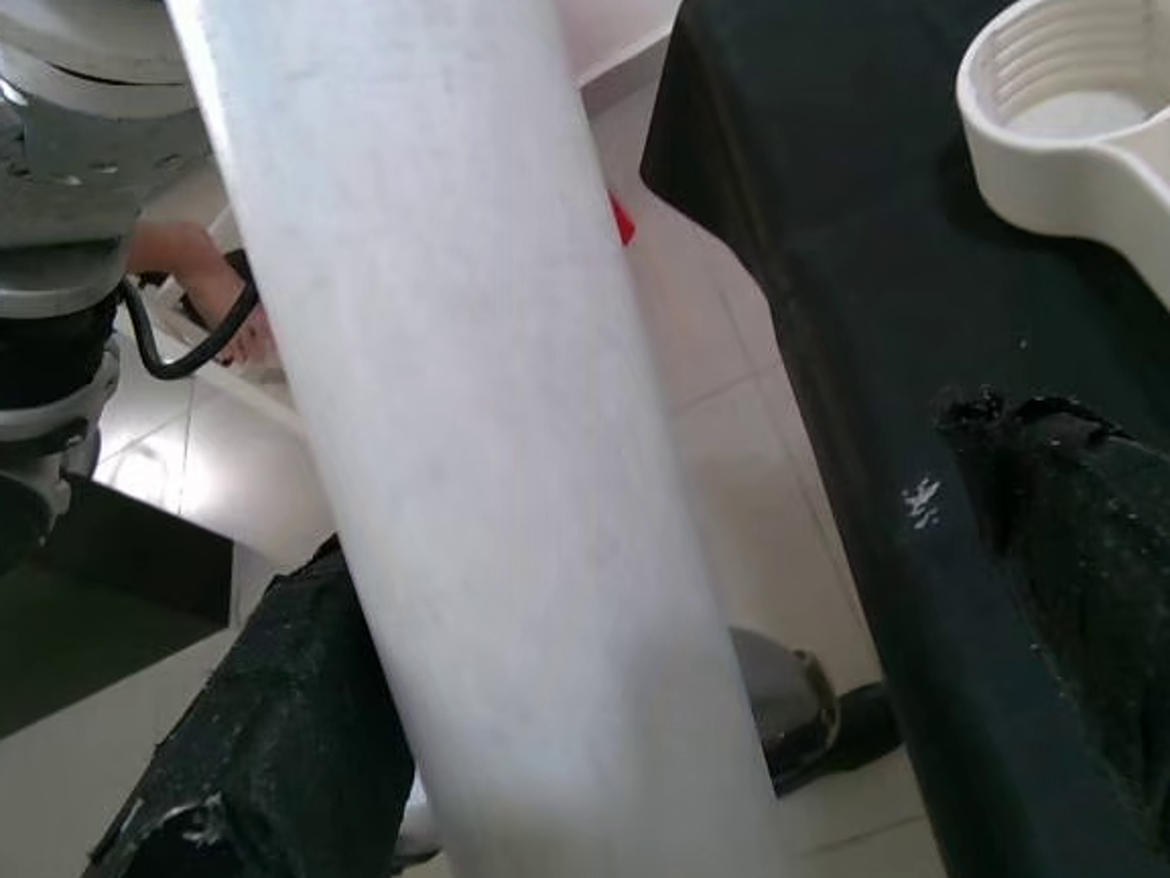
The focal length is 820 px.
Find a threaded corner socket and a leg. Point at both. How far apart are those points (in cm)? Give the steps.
Threaded corner socket: pixel (1099, 61), depth ≈ 27.6 cm
Leg: pixel (482, 440), depth ≈ 6.3 cm
Difference in the image plane ≈ 20.8 cm
Depth difference = 27.6 − 6.3 = 21.3 cm
Total distance = √(difference in the image plane² + depth difference²) = √(20.8² + 21.3²) = 29.8 cm
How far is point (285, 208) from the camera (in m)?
0.064
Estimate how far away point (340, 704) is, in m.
0.072
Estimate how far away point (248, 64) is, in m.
0.063
